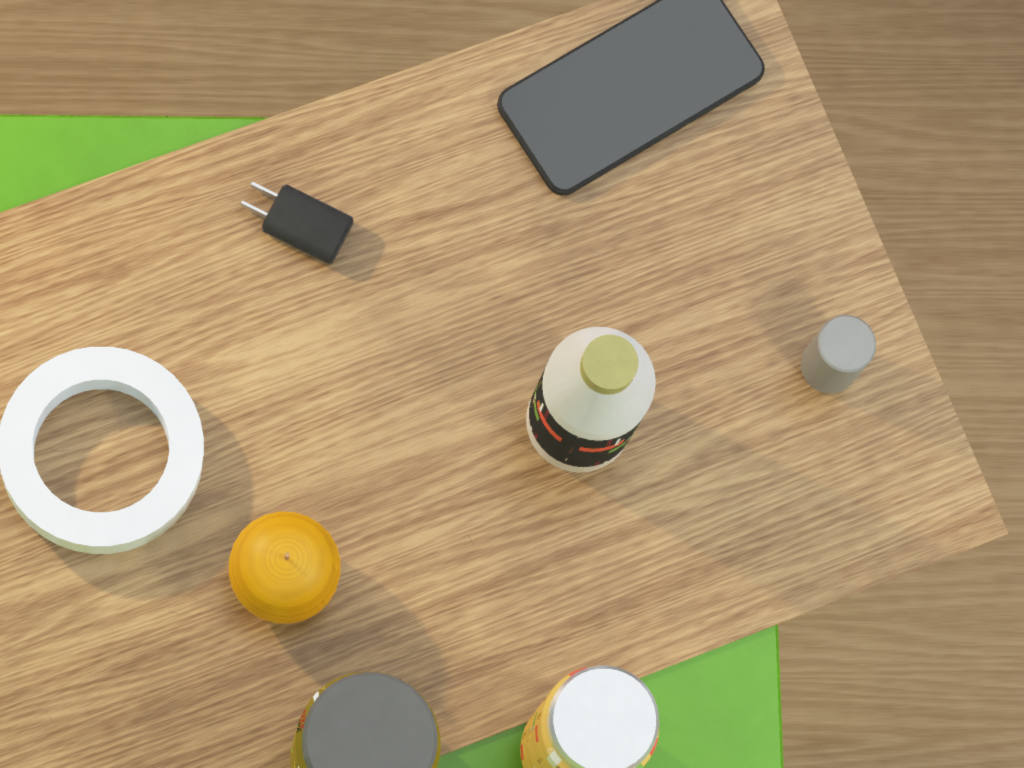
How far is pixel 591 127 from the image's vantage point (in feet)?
6.619

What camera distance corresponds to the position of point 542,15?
2741 mm

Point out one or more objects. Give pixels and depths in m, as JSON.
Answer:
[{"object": "cylinder", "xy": [838, 354], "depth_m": 1.952}, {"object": "charger", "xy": [304, 222], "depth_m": 1.978}]

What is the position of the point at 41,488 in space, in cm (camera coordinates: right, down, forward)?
(-26.0, 5.8, 192.0)

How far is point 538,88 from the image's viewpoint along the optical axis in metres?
2.020

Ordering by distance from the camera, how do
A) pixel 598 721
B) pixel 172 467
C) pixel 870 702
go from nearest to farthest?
pixel 598 721 < pixel 172 467 < pixel 870 702

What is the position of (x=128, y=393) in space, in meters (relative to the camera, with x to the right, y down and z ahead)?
(-0.216, 0.005, 1.959)

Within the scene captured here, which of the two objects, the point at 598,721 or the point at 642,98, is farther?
the point at 642,98

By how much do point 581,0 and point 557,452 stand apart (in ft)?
2.859

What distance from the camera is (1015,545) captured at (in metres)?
2.680

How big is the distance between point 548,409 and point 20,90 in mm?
916

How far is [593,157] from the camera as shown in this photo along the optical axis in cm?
201.3

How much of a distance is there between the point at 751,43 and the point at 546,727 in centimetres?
45.4

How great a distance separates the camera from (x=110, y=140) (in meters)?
1.997

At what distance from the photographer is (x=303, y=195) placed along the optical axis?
1983 millimetres

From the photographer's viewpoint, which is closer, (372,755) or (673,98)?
(372,755)

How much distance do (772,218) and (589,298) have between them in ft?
0.391

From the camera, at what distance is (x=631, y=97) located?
6.641ft
